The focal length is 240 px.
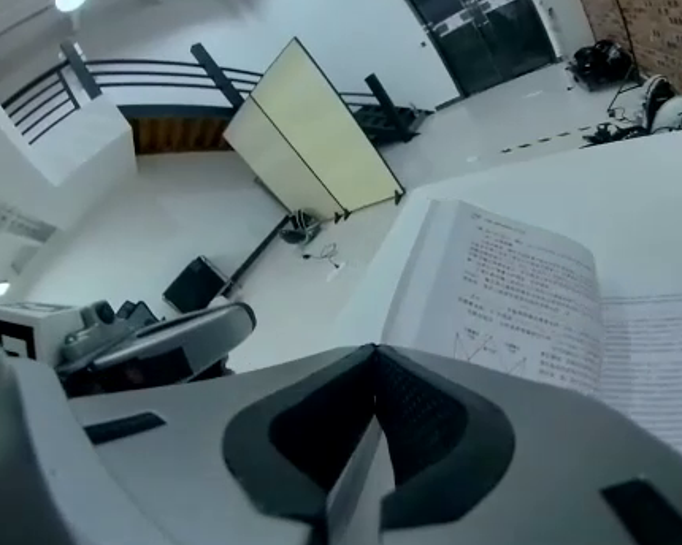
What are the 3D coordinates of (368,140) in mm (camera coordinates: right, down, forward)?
(229, -1203, 1956)

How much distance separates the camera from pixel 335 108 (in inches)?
72.36

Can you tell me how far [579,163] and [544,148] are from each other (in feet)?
5.94

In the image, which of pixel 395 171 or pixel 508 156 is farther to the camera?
pixel 395 171

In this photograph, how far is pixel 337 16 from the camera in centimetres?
314.0

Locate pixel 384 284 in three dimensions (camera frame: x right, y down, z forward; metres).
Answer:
(0.070, 0.020, 0.387)

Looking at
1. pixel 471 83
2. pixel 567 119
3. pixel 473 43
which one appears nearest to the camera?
pixel 567 119

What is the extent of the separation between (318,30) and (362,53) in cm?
112.8

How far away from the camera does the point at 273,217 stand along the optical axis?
14.944 feet

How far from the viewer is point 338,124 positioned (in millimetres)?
1957

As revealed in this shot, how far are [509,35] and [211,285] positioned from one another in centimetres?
638.2

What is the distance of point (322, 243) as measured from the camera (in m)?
2.85

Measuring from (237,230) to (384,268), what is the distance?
4.26 metres

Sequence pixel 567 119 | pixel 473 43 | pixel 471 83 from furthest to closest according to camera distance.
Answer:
pixel 471 83 > pixel 473 43 > pixel 567 119

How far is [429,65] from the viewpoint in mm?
3280

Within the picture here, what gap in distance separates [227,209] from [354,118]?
10.083ft

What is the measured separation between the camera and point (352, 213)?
287.8 centimetres

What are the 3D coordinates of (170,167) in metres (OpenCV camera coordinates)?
(-2.911, -1.621, 3.415)

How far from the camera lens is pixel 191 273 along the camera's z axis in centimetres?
337.5

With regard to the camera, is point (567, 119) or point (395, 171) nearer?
point (567, 119)

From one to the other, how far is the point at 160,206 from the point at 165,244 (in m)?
0.61

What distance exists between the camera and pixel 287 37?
3840 millimetres
